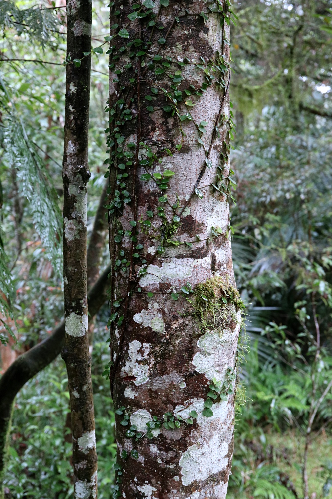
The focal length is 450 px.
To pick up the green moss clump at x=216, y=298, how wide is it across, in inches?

3.2 inches.

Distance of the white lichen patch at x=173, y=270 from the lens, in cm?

76.3 centimeters.

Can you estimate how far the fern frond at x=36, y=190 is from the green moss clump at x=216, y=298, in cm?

63.8 centimeters.

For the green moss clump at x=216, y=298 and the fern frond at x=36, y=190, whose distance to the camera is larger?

The fern frond.

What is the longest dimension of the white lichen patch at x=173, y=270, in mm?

125 millimeters.

